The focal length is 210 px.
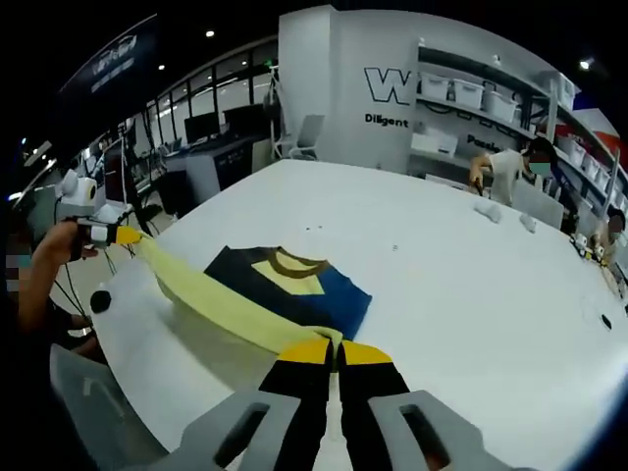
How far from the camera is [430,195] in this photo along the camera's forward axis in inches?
29.18

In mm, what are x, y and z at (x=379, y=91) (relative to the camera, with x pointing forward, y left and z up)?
(1908, -637, 1841)

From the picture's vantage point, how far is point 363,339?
0.995 ft

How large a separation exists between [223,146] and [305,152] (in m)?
0.911

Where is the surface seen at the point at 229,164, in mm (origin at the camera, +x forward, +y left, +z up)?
(2004, 1077, 912)

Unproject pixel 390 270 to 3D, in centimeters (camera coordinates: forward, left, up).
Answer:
(42.5, -13.7, -5.2)

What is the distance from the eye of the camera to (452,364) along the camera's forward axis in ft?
0.815

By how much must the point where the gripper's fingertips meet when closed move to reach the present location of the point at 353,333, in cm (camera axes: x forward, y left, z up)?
(17.3, -3.2, -8.0)

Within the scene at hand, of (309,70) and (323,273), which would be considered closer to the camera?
(323,273)

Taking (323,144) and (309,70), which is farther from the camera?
(323,144)

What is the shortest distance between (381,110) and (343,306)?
251.9cm

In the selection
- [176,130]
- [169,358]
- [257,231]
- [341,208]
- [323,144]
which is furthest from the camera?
[176,130]

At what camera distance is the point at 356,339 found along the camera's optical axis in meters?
0.303

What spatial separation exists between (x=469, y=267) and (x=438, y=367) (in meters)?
0.284

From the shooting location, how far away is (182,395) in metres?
0.199

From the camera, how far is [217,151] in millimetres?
1807

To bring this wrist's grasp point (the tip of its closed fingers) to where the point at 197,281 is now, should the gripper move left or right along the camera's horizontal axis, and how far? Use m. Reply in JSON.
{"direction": "left", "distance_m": 0.140}

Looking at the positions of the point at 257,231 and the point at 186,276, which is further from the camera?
the point at 257,231

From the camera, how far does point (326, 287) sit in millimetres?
382

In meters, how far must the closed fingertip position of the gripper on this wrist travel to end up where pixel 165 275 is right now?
0.212

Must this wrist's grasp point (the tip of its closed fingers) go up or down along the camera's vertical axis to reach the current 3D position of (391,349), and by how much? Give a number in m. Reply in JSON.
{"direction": "down", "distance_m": 0.107}

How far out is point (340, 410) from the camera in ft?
0.697

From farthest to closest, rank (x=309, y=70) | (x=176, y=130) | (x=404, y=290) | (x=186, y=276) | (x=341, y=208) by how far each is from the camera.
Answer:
(x=176, y=130) > (x=309, y=70) > (x=341, y=208) > (x=404, y=290) > (x=186, y=276)

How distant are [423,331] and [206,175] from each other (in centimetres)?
238.6

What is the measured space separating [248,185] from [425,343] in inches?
32.52

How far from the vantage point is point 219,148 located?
180.8 cm

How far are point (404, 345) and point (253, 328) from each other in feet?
0.825
